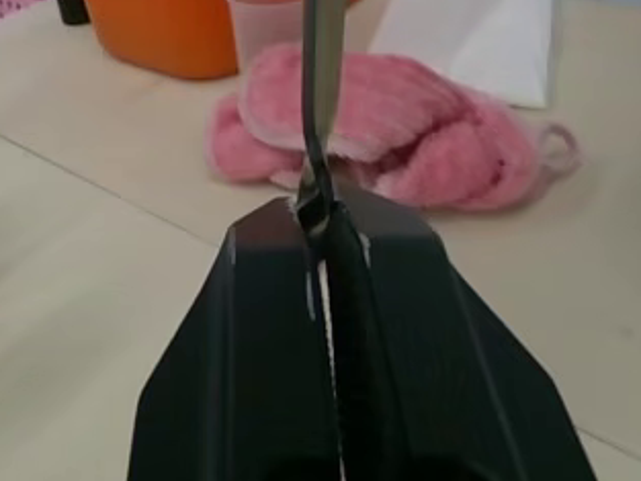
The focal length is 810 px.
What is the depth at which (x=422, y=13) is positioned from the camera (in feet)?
2.058

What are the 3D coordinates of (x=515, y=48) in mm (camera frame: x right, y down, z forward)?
(136, -136, 572)

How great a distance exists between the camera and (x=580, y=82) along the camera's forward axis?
21.23 inches

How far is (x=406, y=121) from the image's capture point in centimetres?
41.9

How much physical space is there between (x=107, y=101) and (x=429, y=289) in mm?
529

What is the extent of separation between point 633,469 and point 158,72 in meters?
0.419

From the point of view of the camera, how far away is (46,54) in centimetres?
63.8

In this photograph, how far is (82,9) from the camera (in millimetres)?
667

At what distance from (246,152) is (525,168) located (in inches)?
5.87

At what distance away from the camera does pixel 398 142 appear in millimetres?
421

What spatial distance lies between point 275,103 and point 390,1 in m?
0.275

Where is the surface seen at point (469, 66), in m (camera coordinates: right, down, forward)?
(0.102, -0.121, 0.559)

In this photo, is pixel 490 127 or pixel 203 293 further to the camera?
pixel 490 127

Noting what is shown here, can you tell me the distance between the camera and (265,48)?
0.499 m

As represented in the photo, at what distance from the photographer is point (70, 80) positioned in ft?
1.950

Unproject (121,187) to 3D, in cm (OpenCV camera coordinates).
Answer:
(-12.0, -3.2, 47.7)

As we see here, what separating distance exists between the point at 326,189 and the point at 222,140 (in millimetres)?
378

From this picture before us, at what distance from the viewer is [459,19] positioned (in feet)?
2.020

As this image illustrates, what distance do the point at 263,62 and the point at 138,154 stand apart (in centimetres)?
10.8
